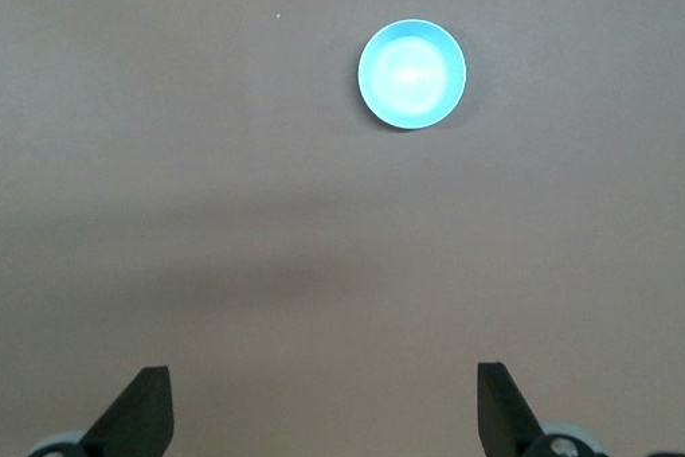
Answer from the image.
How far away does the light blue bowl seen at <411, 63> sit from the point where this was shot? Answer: About 61.2 cm
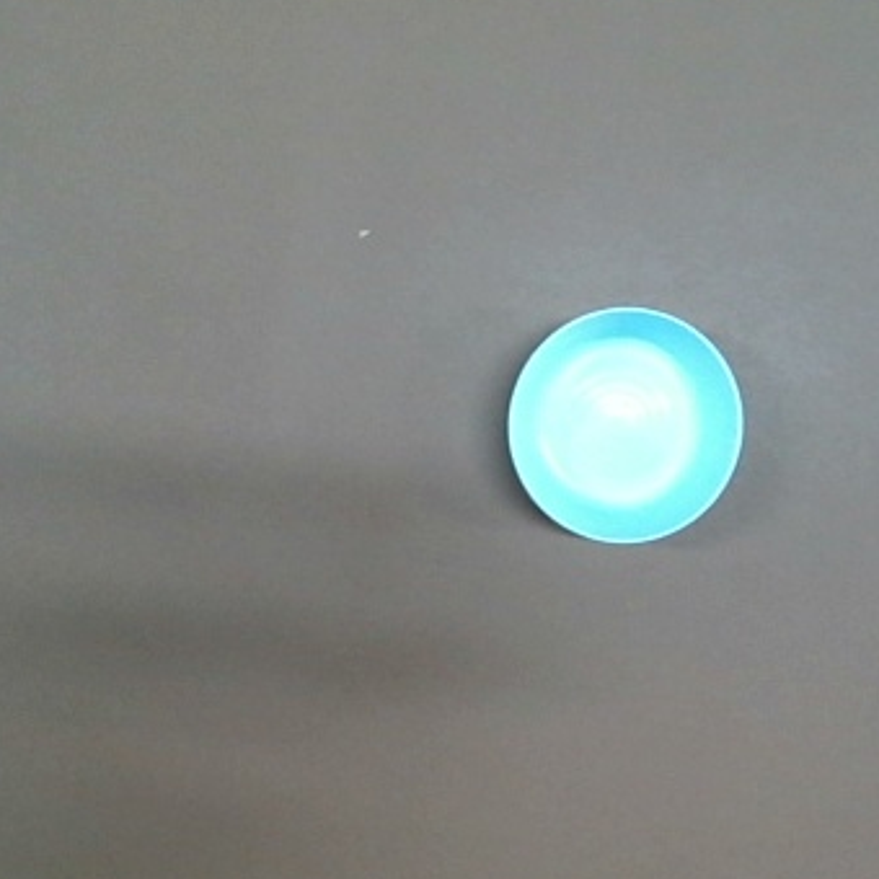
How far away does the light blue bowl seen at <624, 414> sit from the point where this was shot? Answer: About 54.6 cm
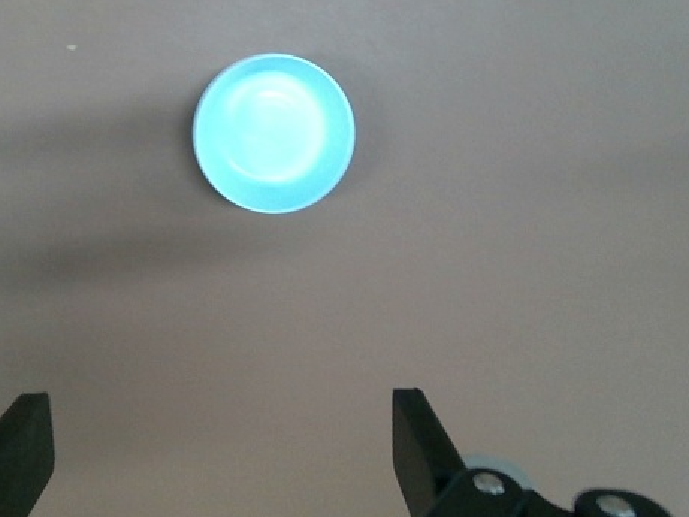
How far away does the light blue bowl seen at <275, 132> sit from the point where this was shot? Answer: About 47.1 cm
